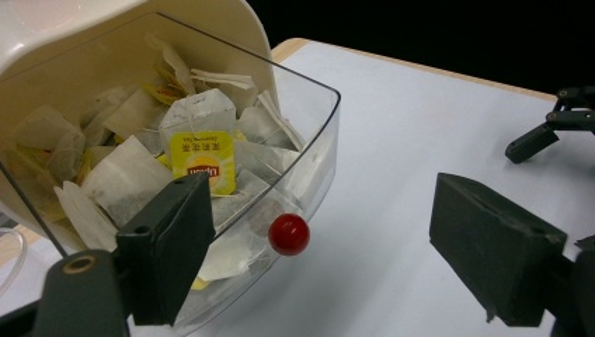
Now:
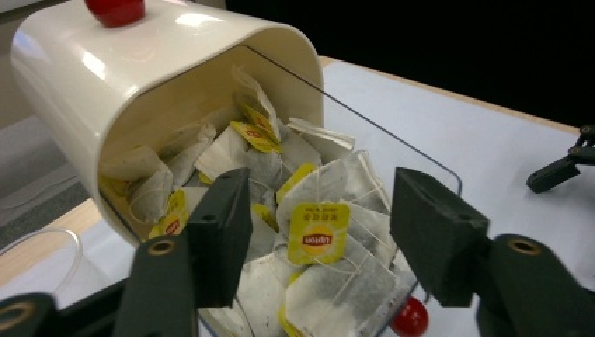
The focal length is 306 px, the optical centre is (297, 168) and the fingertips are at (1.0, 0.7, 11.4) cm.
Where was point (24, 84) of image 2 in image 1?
out of view
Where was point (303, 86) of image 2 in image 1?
[236, 52]
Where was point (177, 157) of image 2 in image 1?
[92, 122]
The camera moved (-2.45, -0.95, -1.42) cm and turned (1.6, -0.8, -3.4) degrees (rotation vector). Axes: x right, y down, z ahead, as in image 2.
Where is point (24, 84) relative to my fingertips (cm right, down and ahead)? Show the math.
Same point in image 1: out of view, so can't triangulate
Depth ≈ 16.9 cm
Right of the camera ≈ -15.3 cm
Down from the camera ≈ -4.7 cm
Offset = (right, down, depth) - fingertips = (-15.3, -4.7, 16.9) - (1.0, 0.7, 11.4) = (-16.3, -5.4, 5.5) cm
Would closing now pinch that exact spot? no
